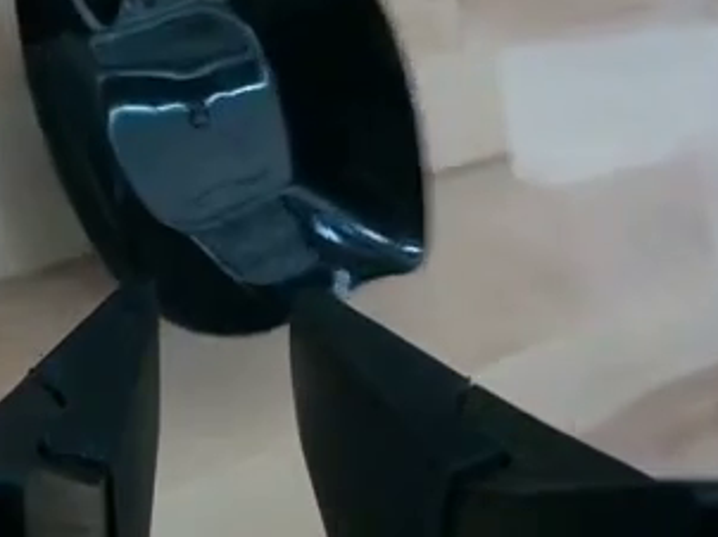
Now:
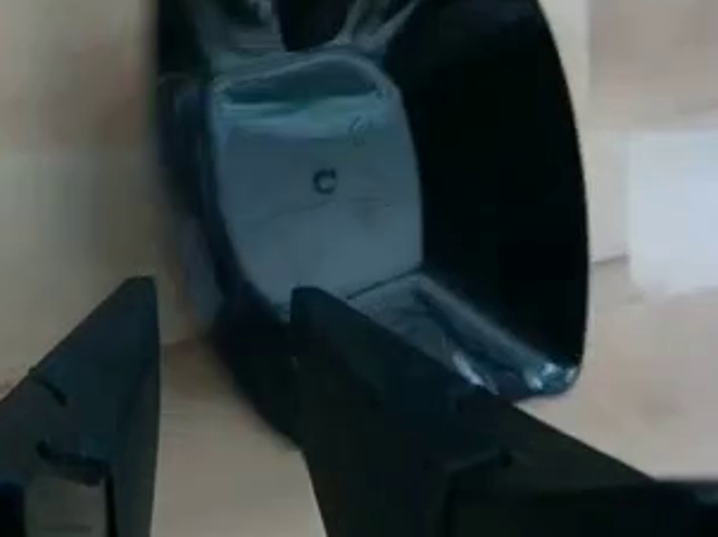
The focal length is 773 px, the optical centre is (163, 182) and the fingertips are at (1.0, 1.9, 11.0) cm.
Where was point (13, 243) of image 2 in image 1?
out of view
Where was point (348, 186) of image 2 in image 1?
[219, 120]
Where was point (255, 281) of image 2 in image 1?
[149, 206]
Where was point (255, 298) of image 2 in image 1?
[150, 219]
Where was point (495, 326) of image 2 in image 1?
[362, 224]
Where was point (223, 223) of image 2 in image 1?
[114, 158]
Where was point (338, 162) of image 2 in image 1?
[208, 100]
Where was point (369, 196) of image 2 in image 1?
[239, 126]
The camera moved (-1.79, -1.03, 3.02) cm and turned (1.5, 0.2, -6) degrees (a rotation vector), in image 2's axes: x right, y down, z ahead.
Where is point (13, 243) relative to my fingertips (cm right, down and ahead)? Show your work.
Match in image 1: out of view, so can't triangulate
Depth ≈ 11.8 cm
Right of the camera = (x - centre x) · depth / focal length = (13 - 163) · 11.8 / 773 = -2.3 cm
Down from the camera = (y - centre y) · depth / focal length = (243 - 182) · 11.8 / 773 = 0.9 cm
Offset = (right, down, depth) - fingertips = (-2.3, 0.9, 11.8) - (1.0, 1.9, 11.0) = (-3.3, -1.0, 0.8) cm
Is that point where the fingertips would close? maybe
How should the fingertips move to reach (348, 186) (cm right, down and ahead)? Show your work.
Match in image 1: (219, 120)
Lens distortion: small
Corrected for the turn = (219, 120) rotated by (-1.5, -0.2, 6) degrees = (221, 146)
Disparity in x = 221 - 348 = -127 px
Pixels from centre = 221 - 163 = 58 px
Depth = (focal length · move right - pixels from centre · move ahead) / disparity = (773 · (-1.79) - 58 · 3.02) / (-127) = (-1383.67 - 175.16) / (-127) = -1558.83 / (-127) = 12.3 cm
Right of the camera = (x - centre x) · depth / focal length = (348 - 163) · 12.3 / 773 = 2.9 cm
Down from the camera = (y - centre y) · depth / focal length = (186 - 182) · 12.3 / 773 = 0.1 cm
Offset = (right, down, depth) - fingertips = (2.9, 0.1, 12.3) - (1.0, 1.9, 11.0) = (1.9, -1.8, 1.3) cm
Is that point where the fingertips would close? no
